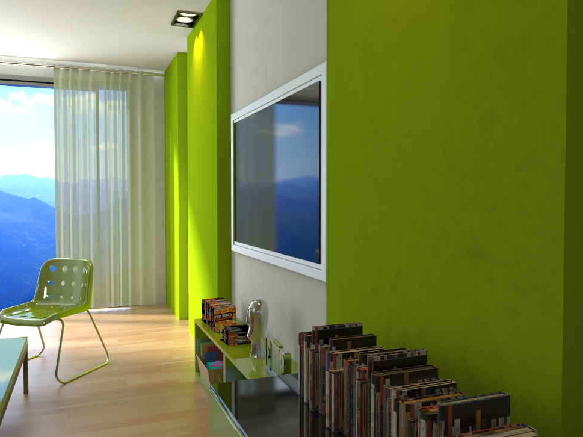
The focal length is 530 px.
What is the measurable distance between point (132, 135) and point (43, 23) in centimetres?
163

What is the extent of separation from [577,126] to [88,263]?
3.50 metres

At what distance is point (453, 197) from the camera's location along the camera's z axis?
1378 mm

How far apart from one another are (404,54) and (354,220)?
1.94ft

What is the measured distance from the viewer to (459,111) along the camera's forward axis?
4.44 feet

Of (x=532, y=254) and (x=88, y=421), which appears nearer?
(x=532, y=254)

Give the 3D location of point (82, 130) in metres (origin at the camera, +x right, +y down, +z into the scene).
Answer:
(-2.20, -0.93, 5.60)

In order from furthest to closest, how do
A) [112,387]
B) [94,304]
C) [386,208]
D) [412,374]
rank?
[94,304], [112,387], [386,208], [412,374]

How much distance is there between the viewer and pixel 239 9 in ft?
11.6

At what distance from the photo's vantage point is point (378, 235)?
1.73 meters

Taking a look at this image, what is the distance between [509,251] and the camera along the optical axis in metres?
1.20

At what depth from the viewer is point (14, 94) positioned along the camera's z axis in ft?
36.0

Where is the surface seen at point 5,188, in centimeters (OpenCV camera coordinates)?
(-591, -63, 1096)

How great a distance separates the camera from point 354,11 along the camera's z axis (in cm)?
186

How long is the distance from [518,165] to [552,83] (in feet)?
0.60

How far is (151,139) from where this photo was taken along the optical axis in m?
5.87

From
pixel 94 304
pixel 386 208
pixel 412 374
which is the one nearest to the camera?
pixel 412 374

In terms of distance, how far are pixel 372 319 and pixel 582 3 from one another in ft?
3.57

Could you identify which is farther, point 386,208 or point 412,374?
point 386,208

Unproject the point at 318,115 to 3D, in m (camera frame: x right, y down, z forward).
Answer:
(0.12, -0.45, 2.32)

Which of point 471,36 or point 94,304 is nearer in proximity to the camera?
point 471,36

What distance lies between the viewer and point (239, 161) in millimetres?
3468

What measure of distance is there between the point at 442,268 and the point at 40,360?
3.52 m
